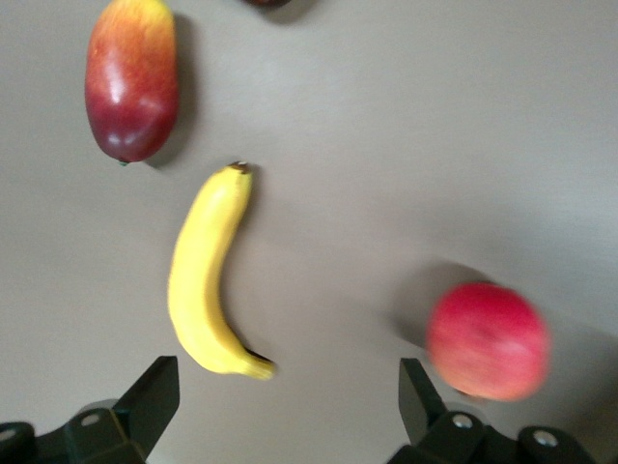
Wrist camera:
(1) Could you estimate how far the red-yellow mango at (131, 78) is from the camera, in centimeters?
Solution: 26.1 cm
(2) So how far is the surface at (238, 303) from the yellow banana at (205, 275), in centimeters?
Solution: 5.1 cm
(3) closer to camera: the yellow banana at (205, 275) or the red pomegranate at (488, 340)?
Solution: the red pomegranate
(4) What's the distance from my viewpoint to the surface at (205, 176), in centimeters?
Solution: 32.2 cm
